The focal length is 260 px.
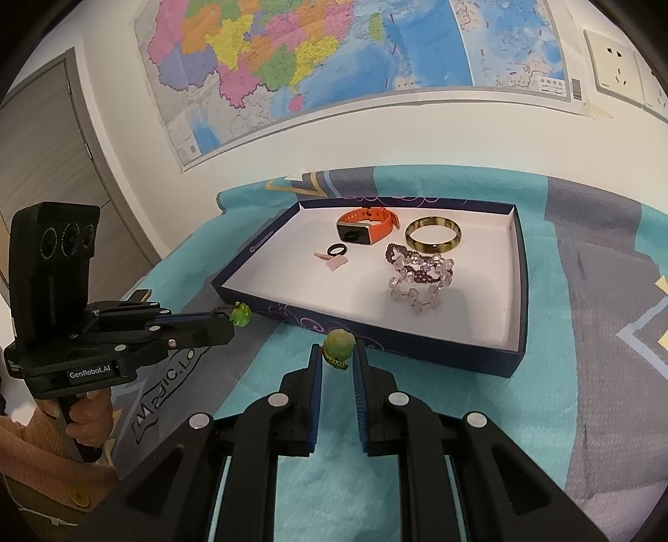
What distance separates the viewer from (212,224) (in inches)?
20.69

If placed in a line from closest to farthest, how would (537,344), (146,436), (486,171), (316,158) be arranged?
(537,344), (146,436), (486,171), (316,158)

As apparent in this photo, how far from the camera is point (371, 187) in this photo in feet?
1.21

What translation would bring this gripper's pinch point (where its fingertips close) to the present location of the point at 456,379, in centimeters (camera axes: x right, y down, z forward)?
(7.8, 2.3, 1.9)

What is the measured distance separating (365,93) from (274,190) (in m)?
0.27

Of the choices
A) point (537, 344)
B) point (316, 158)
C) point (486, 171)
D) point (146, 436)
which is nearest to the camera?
point (537, 344)

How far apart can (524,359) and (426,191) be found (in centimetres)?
26.5

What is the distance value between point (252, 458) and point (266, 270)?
0.26m

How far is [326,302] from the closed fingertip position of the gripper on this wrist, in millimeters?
109

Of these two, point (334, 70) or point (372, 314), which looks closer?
point (372, 314)

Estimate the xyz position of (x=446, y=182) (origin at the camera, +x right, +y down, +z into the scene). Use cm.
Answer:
(15.0, -14.5, 30.3)

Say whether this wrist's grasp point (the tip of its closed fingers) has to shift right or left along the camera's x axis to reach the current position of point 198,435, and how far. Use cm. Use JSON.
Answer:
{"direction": "left", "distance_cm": 4.2}

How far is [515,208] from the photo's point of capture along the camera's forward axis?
21.0 centimetres

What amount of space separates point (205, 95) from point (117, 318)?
0.54 metres

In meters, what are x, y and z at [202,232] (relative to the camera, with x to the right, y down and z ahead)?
(-0.300, -0.127, 0.511)

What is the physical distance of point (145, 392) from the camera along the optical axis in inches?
8.12

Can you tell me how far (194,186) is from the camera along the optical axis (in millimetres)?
665

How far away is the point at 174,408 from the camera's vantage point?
0.19m

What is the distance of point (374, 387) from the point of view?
88mm

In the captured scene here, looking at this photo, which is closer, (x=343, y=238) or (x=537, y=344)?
(x=537, y=344)

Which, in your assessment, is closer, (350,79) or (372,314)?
(372,314)

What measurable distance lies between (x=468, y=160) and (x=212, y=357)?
15.40 inches

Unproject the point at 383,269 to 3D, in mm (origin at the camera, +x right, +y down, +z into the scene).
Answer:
(46, -19, 245)

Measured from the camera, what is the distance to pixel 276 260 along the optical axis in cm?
30.9

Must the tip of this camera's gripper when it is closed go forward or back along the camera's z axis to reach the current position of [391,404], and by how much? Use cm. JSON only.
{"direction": "back", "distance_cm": 5.3}

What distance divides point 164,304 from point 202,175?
0.46m

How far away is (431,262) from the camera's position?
0.733ft
